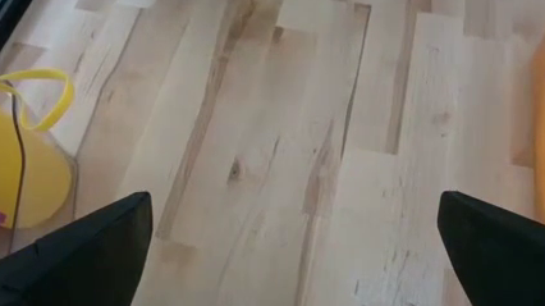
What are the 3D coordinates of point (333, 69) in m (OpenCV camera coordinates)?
(0.056, -0.077, 0.381)

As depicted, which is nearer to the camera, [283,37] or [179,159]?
[179,159]

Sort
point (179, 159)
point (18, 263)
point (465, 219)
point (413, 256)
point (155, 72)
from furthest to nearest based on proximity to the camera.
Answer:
point (155, 72) > point (179, 159) > point (413, 256) > point (465, 219) > point (18, 263)

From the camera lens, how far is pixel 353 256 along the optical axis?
1.036ft

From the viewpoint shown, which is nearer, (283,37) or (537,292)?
(537,292)

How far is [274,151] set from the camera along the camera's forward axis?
1.156ft

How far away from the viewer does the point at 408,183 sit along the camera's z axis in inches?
13.21

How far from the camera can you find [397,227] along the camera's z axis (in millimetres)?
322

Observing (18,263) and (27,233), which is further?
(27,233)

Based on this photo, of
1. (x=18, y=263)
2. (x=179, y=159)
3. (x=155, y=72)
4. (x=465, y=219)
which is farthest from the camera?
(x=155, y=72)

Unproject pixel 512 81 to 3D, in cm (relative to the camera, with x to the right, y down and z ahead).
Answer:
(21.1, -6.3, 36.6)

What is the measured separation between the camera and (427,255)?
0.313 metres

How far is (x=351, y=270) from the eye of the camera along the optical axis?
312mm

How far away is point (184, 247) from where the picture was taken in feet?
1.066

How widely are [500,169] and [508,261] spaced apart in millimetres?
287

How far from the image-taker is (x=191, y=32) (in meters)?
0.407

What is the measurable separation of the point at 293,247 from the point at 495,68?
241mm

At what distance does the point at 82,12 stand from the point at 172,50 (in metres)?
0.117

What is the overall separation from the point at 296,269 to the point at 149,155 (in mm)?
157

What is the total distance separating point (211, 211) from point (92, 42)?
0.724 ft

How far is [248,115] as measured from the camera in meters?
0.367

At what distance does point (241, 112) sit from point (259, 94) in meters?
0.024

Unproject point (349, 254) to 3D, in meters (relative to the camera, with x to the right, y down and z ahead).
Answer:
(0.058, 0.076, 0.317)
